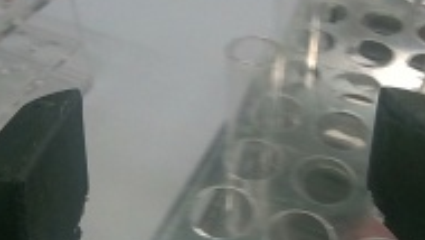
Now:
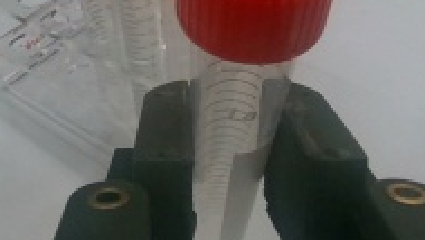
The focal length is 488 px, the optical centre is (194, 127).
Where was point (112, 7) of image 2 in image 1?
out of view
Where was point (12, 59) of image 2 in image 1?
out of view
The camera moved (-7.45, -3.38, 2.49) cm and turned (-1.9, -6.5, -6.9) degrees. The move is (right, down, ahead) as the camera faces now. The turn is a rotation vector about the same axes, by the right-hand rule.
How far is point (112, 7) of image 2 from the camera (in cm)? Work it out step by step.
In image 1: out of view, so can't triangulate
Estimated depth ≈ 19.5 cm
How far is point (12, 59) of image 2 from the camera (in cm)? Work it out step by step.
In image 1: out of view, so can't triangulate
Estimated depth ≈ 27.5 cm
